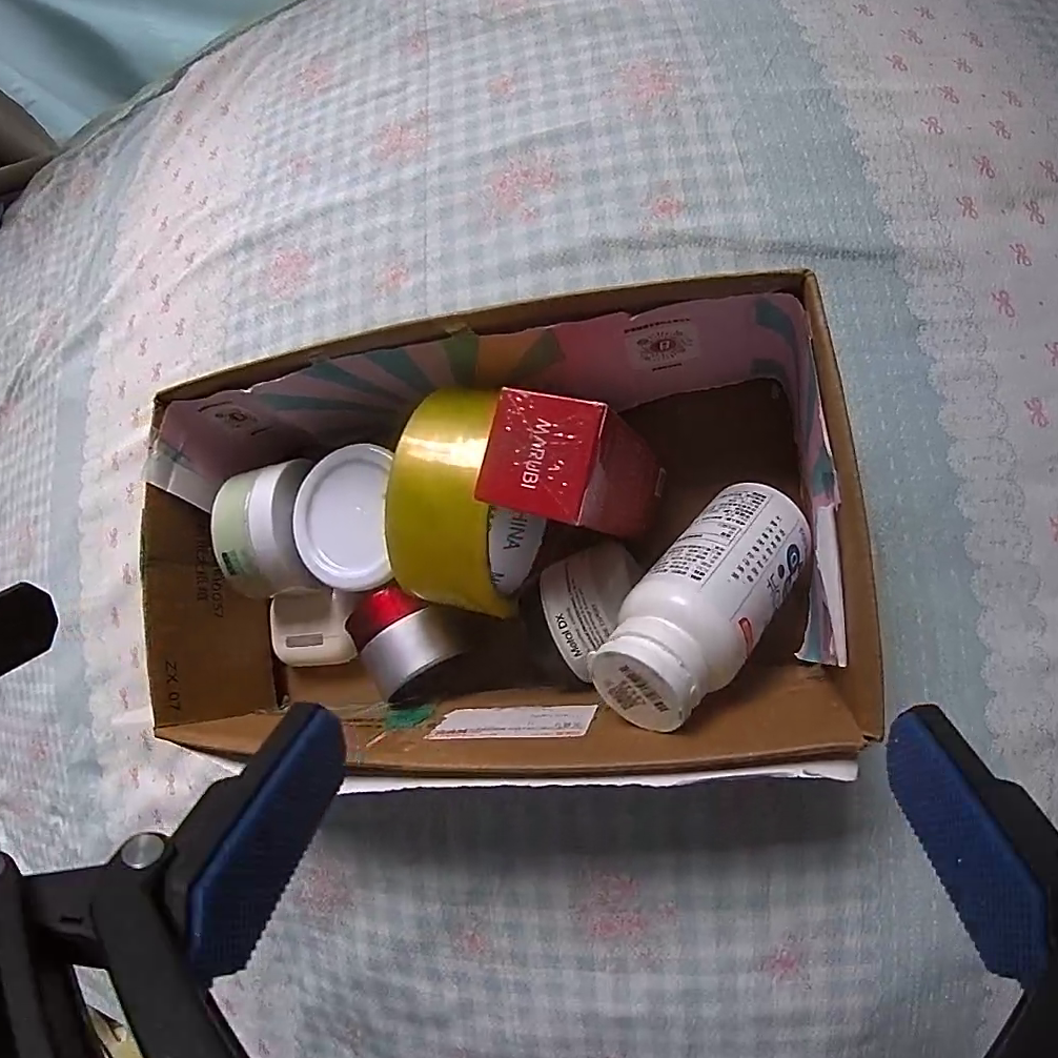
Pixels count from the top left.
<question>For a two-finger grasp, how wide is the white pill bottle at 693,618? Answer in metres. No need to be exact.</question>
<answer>0.05 metres</answer>
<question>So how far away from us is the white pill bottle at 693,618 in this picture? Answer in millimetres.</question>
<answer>215 millimetres</answer>
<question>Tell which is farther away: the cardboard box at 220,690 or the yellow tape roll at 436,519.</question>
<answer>The cardboard box</answer>
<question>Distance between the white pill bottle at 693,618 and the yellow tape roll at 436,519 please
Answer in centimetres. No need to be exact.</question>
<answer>10 centimetres</answer>
